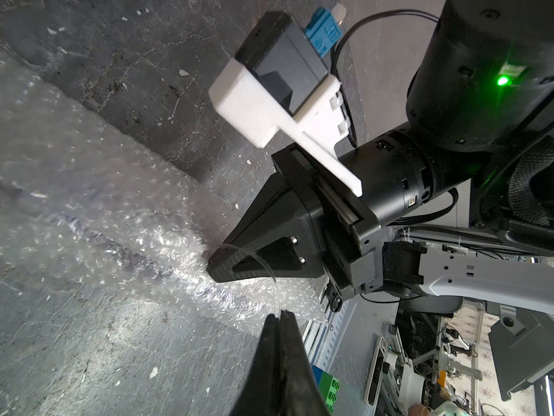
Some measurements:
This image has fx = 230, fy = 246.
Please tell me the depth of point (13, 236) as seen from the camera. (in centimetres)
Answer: 10
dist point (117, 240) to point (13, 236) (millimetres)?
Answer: 38
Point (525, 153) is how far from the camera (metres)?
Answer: 0.12
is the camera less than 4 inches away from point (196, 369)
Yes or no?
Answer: no
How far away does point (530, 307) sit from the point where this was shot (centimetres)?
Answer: 31
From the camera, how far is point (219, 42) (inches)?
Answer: 9
